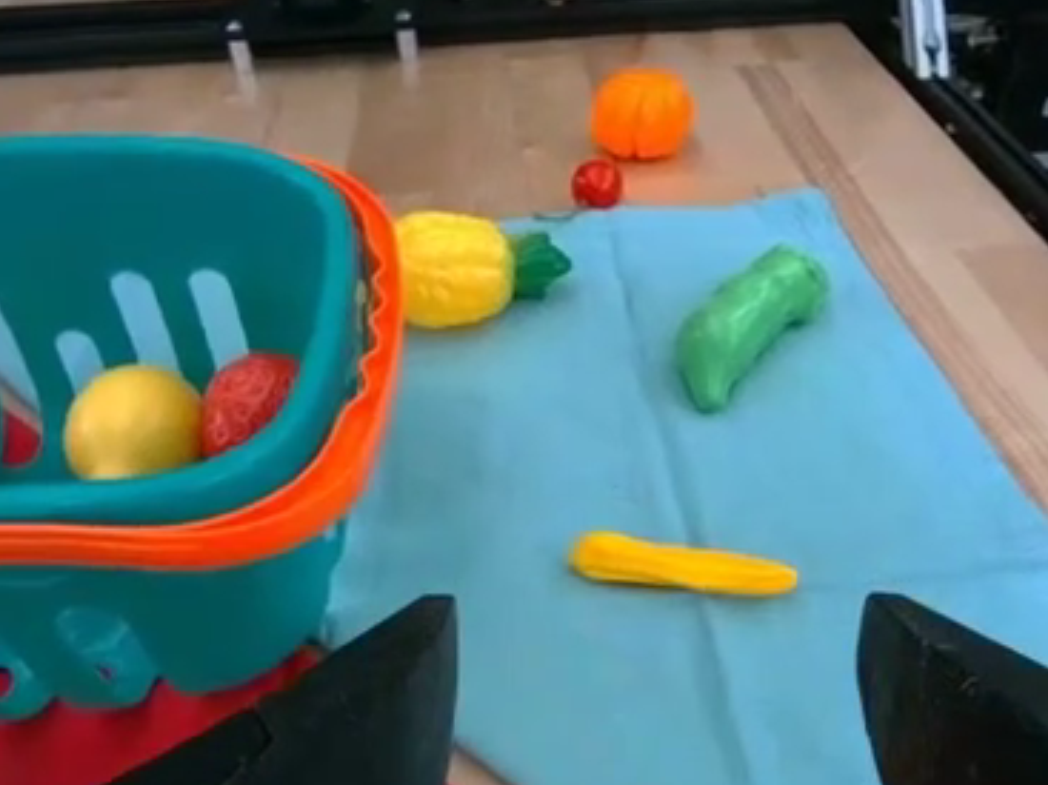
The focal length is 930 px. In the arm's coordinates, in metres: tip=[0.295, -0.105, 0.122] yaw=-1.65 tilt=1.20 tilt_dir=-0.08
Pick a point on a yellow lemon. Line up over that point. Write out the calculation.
Yellow lemon: at (132, 421)
Where the gripper would land: below the picture
Gap right in the picture: about -0.149 m
Gap up in the picture: about 0.159 m
Picture right, in the arm's axes = (cos(yaw), sin(yaw)) = (cos(-1.65), sin(-1.65)) = (-0.079, -0.997)
Picture up, in the arm's axes = (-sin(yaw), cos(yaw)) = (0.997, -0.079)
Move = gap right * picture right + gap up * picture up = -0.149 * (-0.079, -0.997) + 0.159 * (0.997, -0.079) = (0.170, 0.136) m
Goal = tip + move = (0.295, -0.105) + (0.170, 0.136) = (0.465, 0.031) m
Distance to move = sqrt(0.170^2 + 0.136^2) = 0.218 m
Lined up before moving (within 0.02 m)? 0.218 >= 0.02, so no
